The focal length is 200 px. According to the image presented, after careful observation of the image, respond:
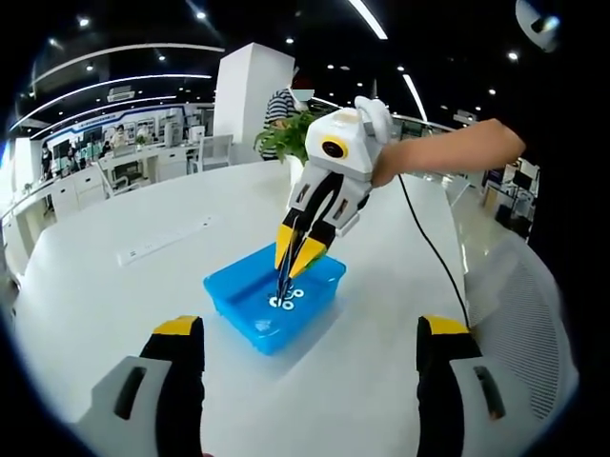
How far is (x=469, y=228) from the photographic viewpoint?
8.894 feet

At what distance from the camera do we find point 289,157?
75.9 centimetres

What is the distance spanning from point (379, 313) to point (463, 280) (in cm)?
25.3

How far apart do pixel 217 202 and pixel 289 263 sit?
18.80 inches

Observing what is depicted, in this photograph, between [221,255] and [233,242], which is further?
[233,242]

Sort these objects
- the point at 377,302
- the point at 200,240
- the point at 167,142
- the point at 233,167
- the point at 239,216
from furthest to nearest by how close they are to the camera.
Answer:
the point at 167,142
the point at 233,167
the point at 239,216
the point at 200,240
the point at 377,302

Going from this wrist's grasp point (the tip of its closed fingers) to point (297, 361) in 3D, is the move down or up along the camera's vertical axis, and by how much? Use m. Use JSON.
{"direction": "down", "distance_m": 0.094}

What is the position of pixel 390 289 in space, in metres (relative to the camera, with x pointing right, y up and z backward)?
(0.141, -0.106, -0.318)

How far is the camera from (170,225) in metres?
0.429

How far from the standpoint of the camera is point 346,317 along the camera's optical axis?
0.263 meters

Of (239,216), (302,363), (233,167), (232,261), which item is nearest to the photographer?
(302,363)

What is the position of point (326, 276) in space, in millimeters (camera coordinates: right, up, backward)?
(27, -74, -307)

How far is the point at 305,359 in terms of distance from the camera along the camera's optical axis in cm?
20.0

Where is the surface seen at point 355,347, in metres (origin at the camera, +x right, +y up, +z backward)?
(0.058, -0.150, -0.217)

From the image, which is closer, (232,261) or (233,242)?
(232,261)

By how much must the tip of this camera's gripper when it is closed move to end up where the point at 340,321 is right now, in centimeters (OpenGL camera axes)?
(4.0, -7.0, -14.1)

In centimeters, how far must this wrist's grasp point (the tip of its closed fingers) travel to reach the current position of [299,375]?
12.2

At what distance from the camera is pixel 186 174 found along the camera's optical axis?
214.8 centimetres

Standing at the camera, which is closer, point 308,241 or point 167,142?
point 308,241

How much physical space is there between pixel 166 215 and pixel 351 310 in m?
0.536

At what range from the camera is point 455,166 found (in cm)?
22.3

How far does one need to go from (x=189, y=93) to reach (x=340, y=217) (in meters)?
6.327

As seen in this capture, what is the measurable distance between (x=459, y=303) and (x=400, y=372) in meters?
0.205

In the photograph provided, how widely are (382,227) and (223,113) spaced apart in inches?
138.42

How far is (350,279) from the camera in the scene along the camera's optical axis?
1.109 feet

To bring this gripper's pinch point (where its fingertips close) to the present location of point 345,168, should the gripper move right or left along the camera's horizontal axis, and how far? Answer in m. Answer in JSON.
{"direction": "right", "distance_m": 0.035}

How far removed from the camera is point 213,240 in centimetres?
39.8
